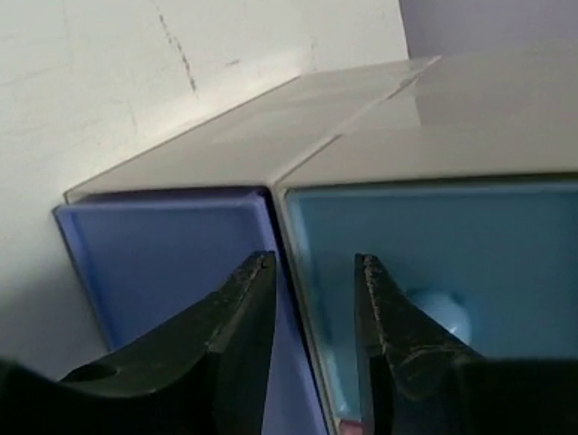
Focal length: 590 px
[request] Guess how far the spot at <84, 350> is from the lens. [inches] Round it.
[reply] The depth is 8 inches.
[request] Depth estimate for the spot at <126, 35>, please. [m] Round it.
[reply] It's 0.22 meters away.
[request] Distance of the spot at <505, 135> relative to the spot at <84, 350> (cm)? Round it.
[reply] It's about 15 centimeters.
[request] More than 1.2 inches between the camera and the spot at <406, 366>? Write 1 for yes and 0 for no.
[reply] 1
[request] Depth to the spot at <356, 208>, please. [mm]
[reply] Around 147 millimeters.
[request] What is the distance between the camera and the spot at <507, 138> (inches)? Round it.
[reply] Roughly 6 inches.
